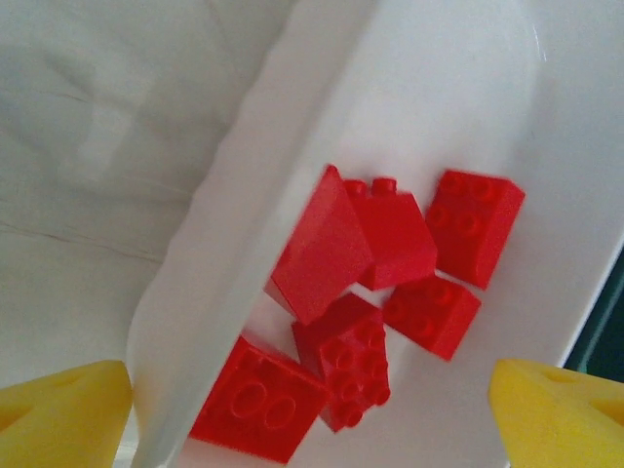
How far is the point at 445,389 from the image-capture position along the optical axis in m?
0.190

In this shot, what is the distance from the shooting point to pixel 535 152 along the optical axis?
0.657 ft

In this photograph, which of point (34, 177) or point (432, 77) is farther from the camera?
point (432, 77)

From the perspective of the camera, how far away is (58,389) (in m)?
0.074

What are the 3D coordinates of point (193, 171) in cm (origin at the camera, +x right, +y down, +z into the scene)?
(-3.5, -2.0, 11.9)

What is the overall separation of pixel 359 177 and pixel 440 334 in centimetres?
7.4

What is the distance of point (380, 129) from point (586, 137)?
11.3 cm

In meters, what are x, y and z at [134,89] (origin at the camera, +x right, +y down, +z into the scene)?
(-0.047, -0.040, 0.103)

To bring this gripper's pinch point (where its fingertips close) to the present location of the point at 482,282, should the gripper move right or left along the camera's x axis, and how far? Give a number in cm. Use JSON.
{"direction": "right", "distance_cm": 7.7}

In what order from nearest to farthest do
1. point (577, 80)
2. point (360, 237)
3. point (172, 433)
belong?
1. point (172, 433)
2. point (360, 237)
3. point (577, 80)

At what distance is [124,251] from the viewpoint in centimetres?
11.4

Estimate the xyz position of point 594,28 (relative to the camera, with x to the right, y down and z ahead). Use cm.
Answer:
(13.1, -9.4, 17.3)

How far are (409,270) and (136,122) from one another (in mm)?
106

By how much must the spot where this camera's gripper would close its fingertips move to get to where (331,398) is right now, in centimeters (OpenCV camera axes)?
(0.9, 2.7, 5.3)

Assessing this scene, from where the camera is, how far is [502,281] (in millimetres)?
193

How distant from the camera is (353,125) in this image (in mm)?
148

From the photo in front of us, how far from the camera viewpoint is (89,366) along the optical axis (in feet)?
0.278

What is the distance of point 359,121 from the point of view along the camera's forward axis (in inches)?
5.86

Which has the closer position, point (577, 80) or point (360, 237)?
point (360, 237)

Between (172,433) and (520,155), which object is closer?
(172,433)

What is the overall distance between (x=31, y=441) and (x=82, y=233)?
0.192 feet

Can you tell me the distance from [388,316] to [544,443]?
102 mm

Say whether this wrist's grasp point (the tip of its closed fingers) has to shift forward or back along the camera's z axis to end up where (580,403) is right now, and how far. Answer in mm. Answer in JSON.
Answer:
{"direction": "back", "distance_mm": 26}

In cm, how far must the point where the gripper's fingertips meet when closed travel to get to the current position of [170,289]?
4.8

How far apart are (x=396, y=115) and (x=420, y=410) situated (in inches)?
5.66

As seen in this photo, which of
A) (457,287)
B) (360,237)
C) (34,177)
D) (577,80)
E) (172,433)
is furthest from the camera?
(577,80)

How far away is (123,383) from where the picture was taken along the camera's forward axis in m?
0.090
